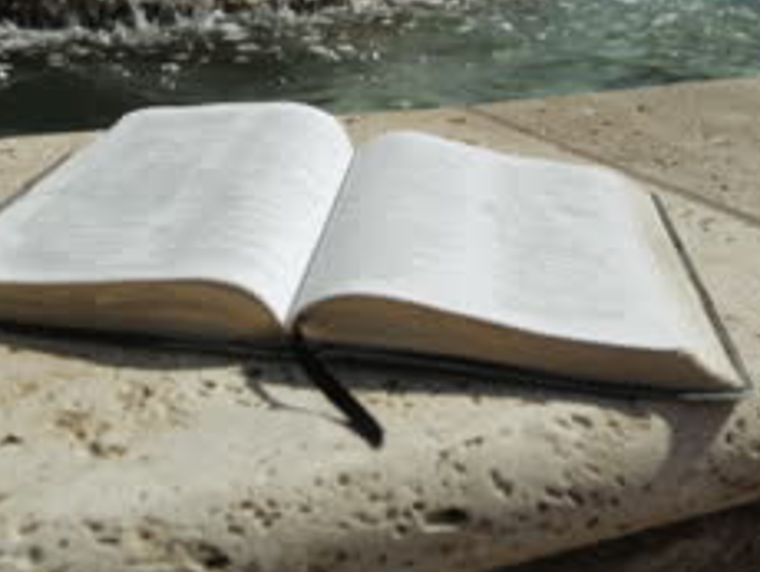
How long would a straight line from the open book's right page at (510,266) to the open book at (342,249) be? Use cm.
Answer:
The distance from the open book's right page at (510,266) to the open book at (342,249) is 6.2 cm.
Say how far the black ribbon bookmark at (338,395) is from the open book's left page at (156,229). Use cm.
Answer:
Measured point to point, the black ribbon bookmark at (338,395) and the open book's left page at (156,229) are 10.6 cm apart.
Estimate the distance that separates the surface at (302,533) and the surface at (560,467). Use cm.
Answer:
A string stretched from the surface at (302,533) to the surface at (560,467) would measure 8.9 cm.
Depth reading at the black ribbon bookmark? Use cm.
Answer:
The black ribbon bookmark sits 49.0 cm from the camera.
